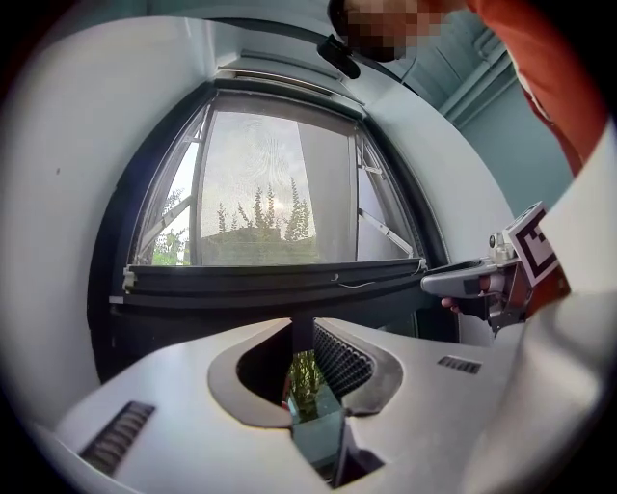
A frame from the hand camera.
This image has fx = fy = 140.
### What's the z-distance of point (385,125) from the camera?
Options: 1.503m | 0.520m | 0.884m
0.520m

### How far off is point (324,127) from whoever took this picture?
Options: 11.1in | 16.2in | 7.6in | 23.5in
23.5in

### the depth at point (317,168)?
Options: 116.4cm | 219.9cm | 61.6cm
61.6cm

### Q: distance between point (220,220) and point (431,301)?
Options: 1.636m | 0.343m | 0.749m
0.749m

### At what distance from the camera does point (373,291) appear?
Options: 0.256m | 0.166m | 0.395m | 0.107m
0.256m

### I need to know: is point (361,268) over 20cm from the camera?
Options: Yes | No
Yes

